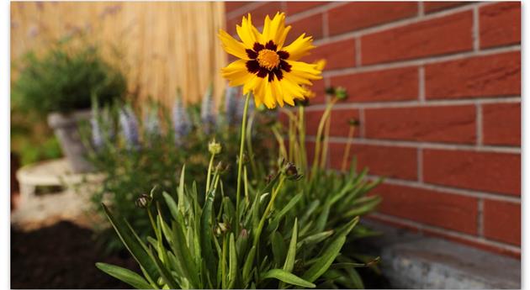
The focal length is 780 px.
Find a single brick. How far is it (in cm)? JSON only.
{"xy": [423, 123], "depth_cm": 150.8}
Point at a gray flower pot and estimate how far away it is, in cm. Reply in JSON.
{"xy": [71, 138], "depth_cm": 236.8}
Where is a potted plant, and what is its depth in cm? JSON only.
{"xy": [67, 92], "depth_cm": 237.1}
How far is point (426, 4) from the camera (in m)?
1.466
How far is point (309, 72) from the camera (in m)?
1.047
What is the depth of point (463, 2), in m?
1.416
